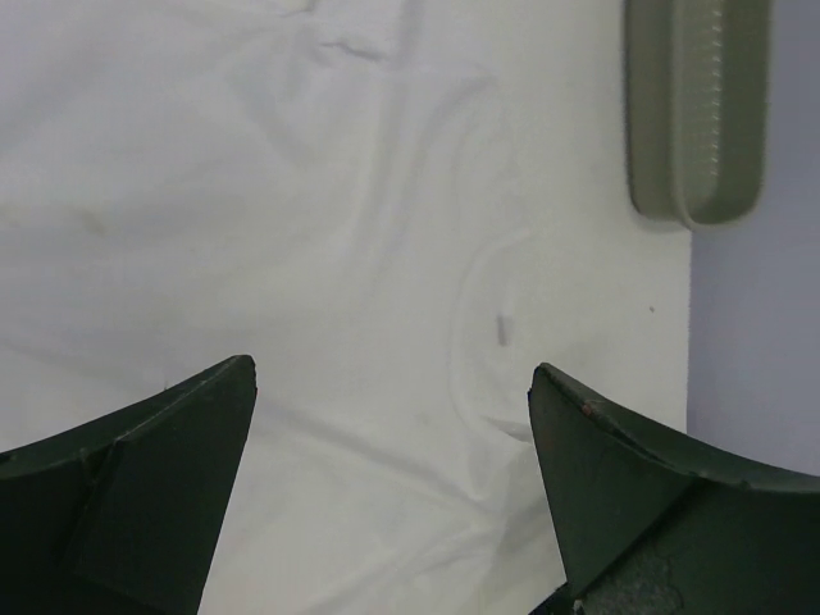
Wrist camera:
<question>Distance between end-effector fingertips and the white t-shirt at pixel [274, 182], in inches?</question>
<answer>The distance from the fingertips to the white t-shirt is 8.1 inches.</answer>
